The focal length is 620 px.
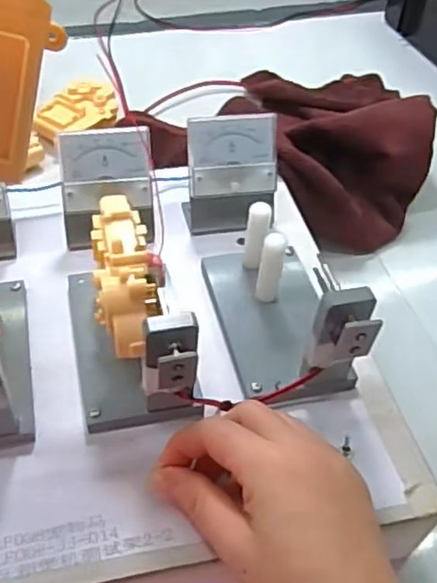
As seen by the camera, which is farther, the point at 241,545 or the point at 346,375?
the point at 346,375

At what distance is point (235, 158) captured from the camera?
449mm

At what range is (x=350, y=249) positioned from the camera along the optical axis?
557 mm

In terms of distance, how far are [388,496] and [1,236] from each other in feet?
0.97

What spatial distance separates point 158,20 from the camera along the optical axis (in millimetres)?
847

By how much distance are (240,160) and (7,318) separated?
19.8 centimetres

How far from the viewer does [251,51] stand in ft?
2.58

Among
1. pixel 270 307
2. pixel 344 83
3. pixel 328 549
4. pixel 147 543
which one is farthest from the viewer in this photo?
pixel 344 83

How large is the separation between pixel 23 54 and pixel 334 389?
26.7cm

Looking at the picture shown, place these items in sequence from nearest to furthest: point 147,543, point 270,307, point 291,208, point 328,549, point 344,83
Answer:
point 328,549, point 147,543, point 270,307, point 291,208, point 344,83

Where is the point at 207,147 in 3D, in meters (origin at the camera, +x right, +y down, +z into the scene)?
(-0.009, -0.102, 0.442)

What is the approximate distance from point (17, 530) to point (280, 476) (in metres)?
0.14

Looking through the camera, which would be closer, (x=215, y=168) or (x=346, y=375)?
(x=346, y=375)

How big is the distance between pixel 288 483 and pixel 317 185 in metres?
0.31

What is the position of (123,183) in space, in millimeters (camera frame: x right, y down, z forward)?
(-67, -76, 433)

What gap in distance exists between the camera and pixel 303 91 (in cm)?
69.6

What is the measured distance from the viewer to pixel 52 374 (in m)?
0.37

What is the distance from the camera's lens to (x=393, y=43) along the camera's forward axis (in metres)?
0.84

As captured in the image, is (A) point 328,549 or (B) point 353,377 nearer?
(A) point 328,549

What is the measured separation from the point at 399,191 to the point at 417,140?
4.7 centimetres

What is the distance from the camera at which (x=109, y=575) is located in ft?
0.98

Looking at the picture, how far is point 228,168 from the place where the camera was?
17.66 inches

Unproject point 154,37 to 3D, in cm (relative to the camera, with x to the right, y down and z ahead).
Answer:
(-8.2, -32.4, 79.1)
